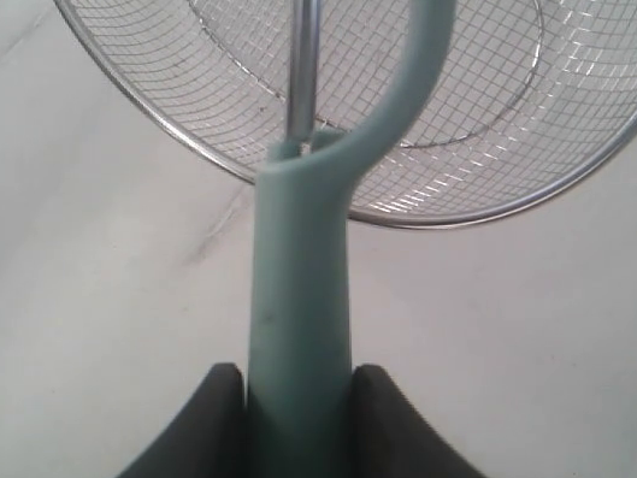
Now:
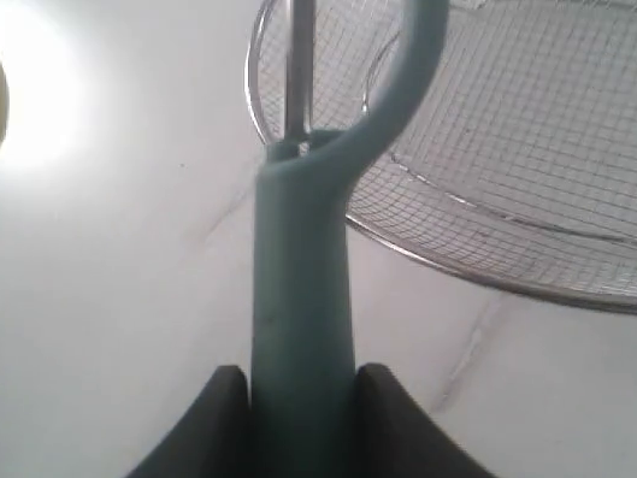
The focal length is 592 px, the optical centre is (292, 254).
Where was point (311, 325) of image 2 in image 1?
moved
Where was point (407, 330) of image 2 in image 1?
[183, 189]
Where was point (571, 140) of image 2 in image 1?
[356, 22]
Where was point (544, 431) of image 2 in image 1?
hidden
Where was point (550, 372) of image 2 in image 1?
hidden
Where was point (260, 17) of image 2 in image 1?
out of view
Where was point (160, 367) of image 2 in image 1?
out of view
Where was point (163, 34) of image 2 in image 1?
out of view
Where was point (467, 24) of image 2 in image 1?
out of view
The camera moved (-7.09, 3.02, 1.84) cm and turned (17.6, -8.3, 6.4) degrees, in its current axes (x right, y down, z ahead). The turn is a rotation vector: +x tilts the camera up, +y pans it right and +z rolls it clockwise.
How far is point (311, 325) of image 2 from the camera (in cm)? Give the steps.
Same point in image 1: it moved, so can't triangulate
Depth by eye ≈ 10.4 cm
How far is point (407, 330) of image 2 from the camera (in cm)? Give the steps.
Same point in image 1: (183, 189)
Lens distortion: small
Without the rotation = (183, 189) rotated by (-17.6, 8.3, -6.4) degrees = (273, 380)
Disparity in x = 273 - 407 = -134 px
Pixels from centre = 273 - 292 = -19 px
Depth = (focal length * move right - pixels from centre * move ahead) / disparity = (592 * (-7.09) - (-19) * 1.84) / (-134) = (-4197.28 - (-34.96)) / (-134) = -4162.32 / (-134) = 31.1 cm
